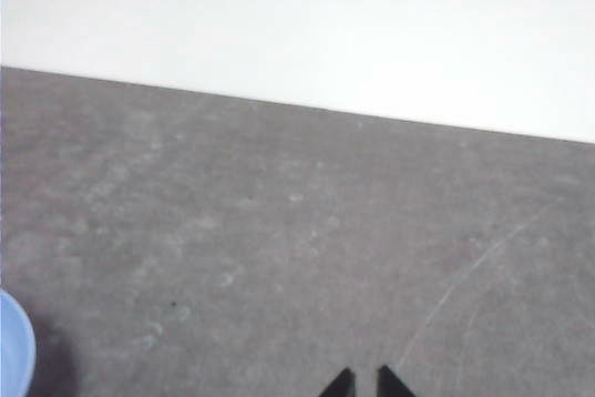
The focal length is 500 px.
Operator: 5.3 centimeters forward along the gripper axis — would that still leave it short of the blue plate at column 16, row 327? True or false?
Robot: True
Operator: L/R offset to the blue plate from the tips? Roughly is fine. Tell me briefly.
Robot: For the blue plate: 17 centimeters to the left.
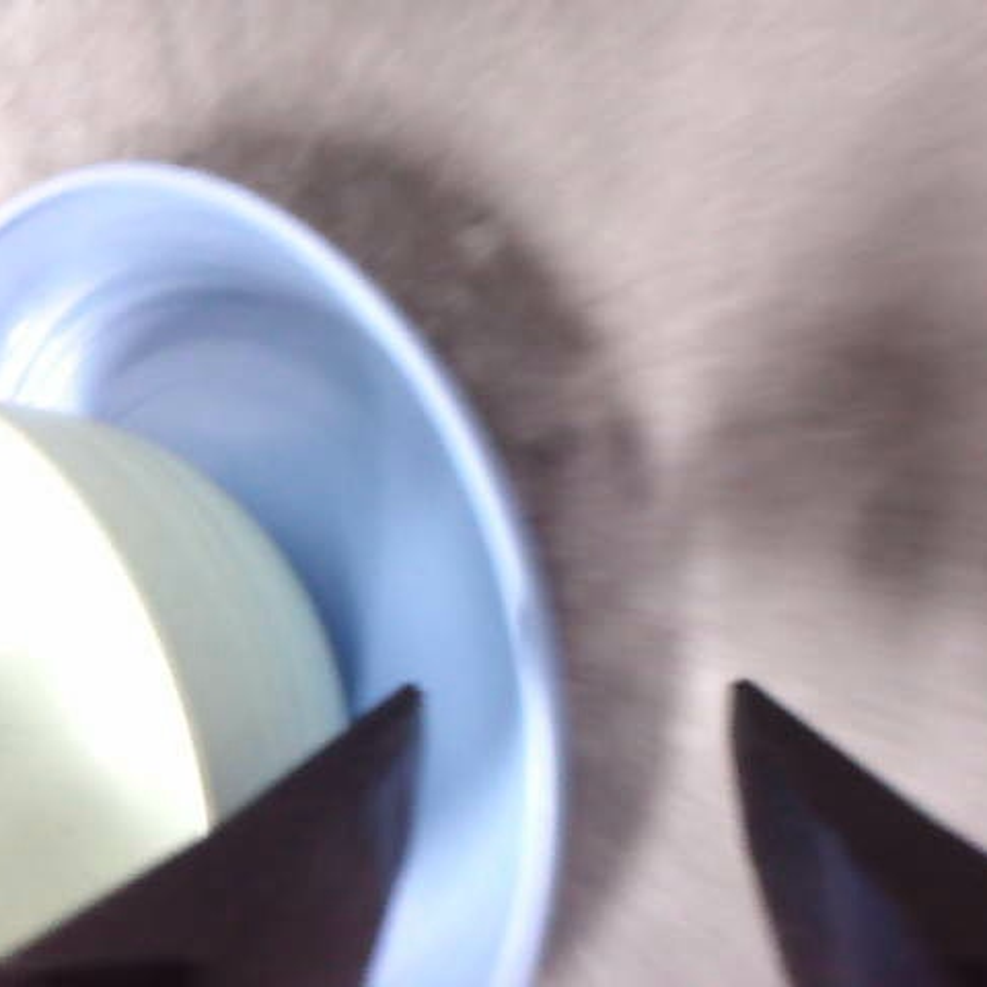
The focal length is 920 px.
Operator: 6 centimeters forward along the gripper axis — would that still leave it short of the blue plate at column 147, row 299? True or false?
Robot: True
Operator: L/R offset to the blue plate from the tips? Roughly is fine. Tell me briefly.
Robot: For the blue plate: 9 centimeters to the left.
